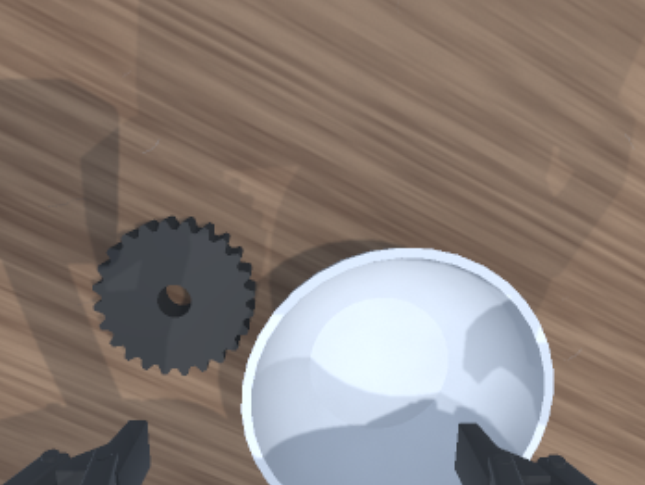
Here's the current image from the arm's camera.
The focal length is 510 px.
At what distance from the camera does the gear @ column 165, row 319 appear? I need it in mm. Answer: 166
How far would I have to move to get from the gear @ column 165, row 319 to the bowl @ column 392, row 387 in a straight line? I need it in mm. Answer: 88
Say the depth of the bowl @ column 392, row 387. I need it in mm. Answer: 190
